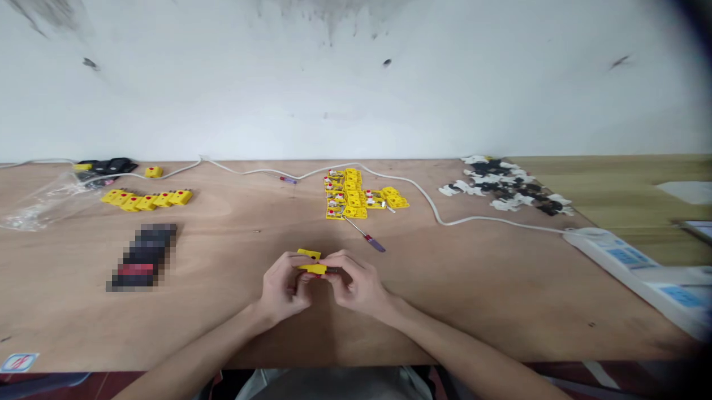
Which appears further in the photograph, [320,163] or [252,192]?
[320,163]

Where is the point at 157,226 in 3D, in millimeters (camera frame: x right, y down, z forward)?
(-438, 78, 300)

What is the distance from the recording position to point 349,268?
0.26 meters

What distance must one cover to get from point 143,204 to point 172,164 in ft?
0.69

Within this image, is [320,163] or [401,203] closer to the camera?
[401,203]

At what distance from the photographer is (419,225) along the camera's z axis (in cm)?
48.1

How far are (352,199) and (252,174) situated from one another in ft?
1.00

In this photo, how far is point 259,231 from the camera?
1.216ft

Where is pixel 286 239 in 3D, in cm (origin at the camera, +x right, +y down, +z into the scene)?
(-15.4, 11.8, 37.5)

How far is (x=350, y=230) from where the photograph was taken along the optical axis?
1.394 feet

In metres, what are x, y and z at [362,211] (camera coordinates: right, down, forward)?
(0.014, 0.039, 0.461)

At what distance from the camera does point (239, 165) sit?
49.0 centimetres

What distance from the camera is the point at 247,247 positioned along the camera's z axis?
34.3 centimetres

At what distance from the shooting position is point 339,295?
26.0 cm

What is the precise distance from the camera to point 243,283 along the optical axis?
0.30m

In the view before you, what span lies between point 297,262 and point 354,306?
0.11 metres

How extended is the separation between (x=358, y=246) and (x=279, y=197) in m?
0.25

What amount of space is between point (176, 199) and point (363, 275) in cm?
49.1

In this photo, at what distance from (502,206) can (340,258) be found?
0.51m

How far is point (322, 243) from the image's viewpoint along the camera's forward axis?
15.30 inches
